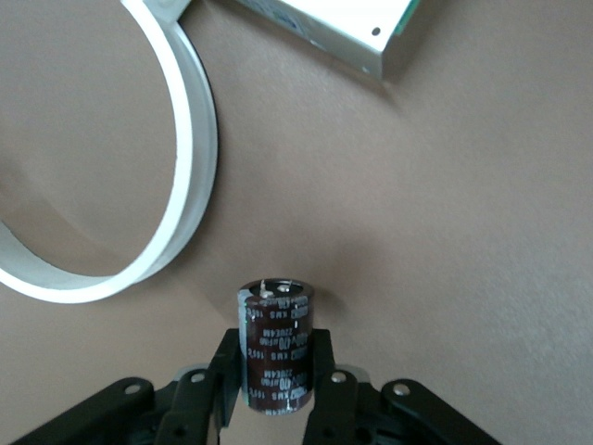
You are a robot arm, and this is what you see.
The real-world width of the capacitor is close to 2.7 centimeters.
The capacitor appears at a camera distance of 13.5 centimeters.
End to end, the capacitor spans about 5.3 centimeters.
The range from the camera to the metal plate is 11.5 centimeters.
